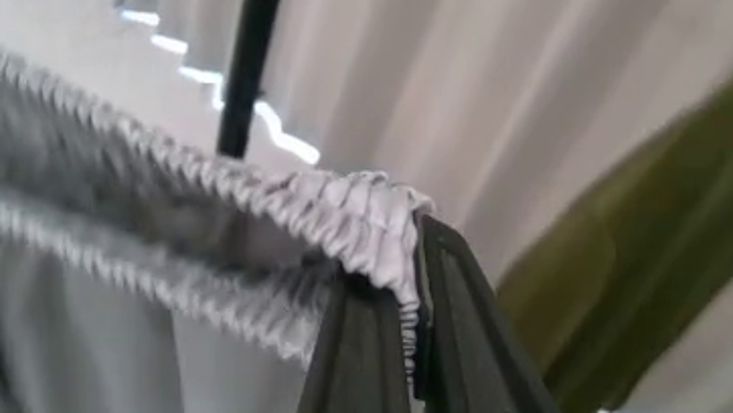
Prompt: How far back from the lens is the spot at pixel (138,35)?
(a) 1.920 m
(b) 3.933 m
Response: a

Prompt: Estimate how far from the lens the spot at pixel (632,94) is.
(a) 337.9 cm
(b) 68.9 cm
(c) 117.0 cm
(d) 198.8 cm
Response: c

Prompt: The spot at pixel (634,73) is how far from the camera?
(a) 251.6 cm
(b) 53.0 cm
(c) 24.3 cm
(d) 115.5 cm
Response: d

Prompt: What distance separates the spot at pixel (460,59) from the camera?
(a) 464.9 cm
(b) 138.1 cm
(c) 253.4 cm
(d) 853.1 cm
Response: b

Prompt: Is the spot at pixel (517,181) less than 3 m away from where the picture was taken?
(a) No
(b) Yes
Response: b

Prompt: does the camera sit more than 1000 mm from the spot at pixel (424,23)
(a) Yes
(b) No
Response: a

